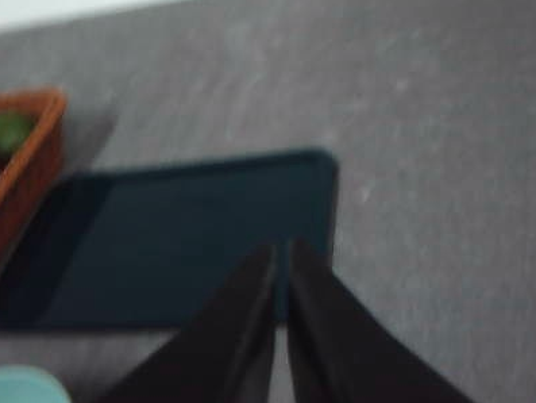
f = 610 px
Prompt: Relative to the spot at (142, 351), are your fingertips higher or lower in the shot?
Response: The fingertips are higher in the shot.

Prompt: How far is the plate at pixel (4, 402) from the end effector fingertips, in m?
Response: I'd put it at 0.320 m.

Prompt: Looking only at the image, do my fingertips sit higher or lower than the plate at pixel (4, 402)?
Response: In the image, the fingertips appear higher than the plate at pixel (4, 402).

